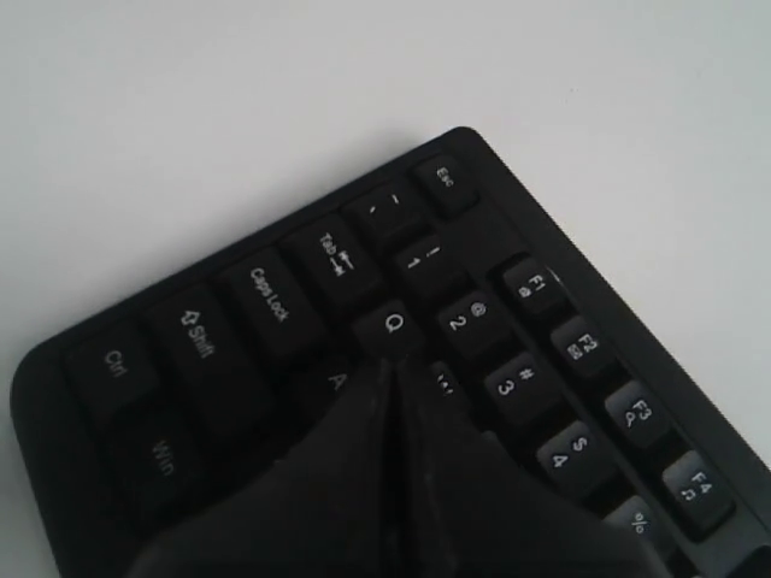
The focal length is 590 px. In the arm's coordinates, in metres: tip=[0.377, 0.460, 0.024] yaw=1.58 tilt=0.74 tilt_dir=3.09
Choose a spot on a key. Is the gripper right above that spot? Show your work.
Key: at (333, 383)
Where the gripper would land: (380, 444)
Gap right in the image ~ -0.012 m
Gap up in the image ~ 0.011 m
Image right, in the arm's axes = (cos(yaw), sin(yaw)) = (cos(1.58), sin(1.58)) = (-0.009, 1.000)
Image up, in the arm's axes = (-sin(yaw), cos(yaw)) = (-1.000, -0.009)
Move = gap right * image right + gap up * image up = -0.012 * (-0.009, 1.000) + 0.011 * (-1.000, -0.009) = (-0.011, -0.012) m
Target = tip + move = (0.377, 0.460) + (-0.011, -0.012) = (0.366, 0.448) m
Distance to move = sqrt((-0.011)**2 + (-0.012)**2) = 0.016 m
Lined up (within 0.02 m)? 0.016 < 0.02, so yes
